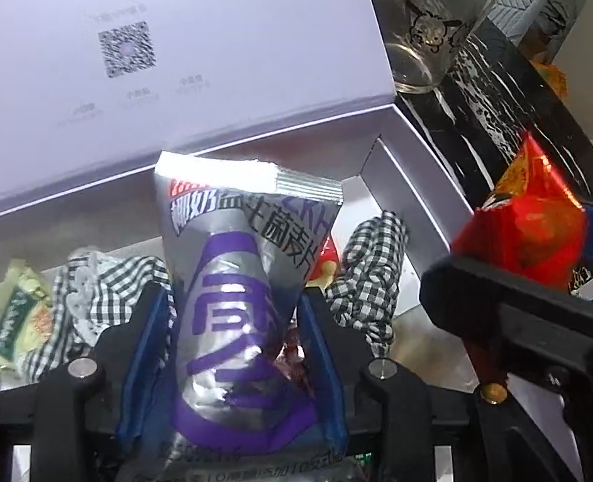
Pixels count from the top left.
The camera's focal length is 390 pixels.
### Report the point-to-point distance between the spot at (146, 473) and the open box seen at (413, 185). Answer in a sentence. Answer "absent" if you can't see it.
The open box seen at (413, 185) lies at a distance from the spot at (146, 473) of about 15.6 cm.

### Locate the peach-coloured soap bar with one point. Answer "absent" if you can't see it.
absent

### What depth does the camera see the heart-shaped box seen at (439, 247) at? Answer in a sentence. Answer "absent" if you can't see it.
absent

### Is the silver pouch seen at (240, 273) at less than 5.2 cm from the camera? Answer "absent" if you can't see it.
No

